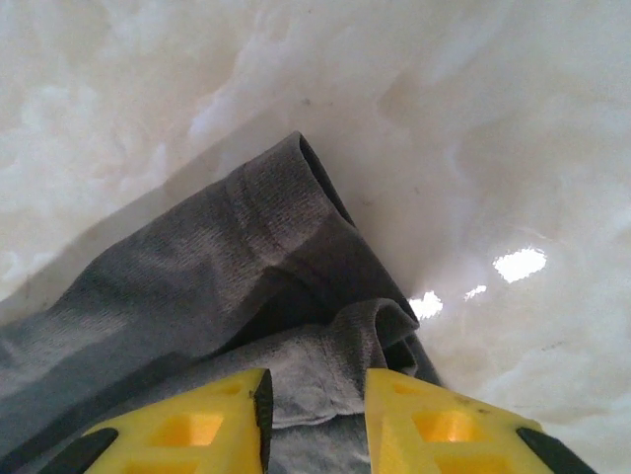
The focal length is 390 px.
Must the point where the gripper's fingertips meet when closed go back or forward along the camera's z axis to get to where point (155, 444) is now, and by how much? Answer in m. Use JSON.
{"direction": "back", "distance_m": 0.031}

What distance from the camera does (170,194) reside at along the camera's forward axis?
0.12m

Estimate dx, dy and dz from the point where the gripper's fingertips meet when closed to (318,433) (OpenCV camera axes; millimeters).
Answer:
(0, 26, 30)

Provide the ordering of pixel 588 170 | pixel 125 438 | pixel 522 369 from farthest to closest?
1. pixel 522 369
2. pixel 588 170
3. pixel 125 438

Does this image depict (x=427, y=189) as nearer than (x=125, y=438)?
No

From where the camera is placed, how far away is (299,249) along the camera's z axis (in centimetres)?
10.1

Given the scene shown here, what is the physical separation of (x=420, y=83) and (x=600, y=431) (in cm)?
12.7

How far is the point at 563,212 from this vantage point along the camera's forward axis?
10.7 cm

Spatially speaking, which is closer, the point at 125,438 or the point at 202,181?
the point at 125,438

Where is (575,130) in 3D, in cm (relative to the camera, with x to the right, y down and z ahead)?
(6.8, -2.9, 10.0)

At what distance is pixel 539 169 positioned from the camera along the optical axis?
0.342 feet

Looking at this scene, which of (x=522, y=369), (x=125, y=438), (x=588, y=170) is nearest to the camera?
(x=125, y=438)

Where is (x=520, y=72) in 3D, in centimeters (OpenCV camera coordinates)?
(5.2, -4.3, 9.7)

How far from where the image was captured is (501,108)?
3.96 inches

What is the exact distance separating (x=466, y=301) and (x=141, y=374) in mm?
106

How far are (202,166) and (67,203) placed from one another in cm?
4.8

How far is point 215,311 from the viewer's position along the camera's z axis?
4.35 inches

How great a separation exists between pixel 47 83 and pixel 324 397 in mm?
123

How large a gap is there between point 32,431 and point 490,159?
0.19 meters

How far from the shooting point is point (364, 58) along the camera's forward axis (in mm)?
101

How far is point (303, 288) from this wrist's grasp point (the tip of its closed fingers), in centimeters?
2.8

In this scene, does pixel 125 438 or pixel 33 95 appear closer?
pixel 125 438

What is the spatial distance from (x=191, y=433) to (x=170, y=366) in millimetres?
55

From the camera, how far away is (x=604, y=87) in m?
0.10

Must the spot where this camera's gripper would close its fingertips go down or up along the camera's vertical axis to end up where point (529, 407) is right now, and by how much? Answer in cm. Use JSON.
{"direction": "down", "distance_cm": 2.0}

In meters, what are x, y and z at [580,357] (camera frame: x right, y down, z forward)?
(0.083, 0.037, 0.120)

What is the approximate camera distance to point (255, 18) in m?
0.10
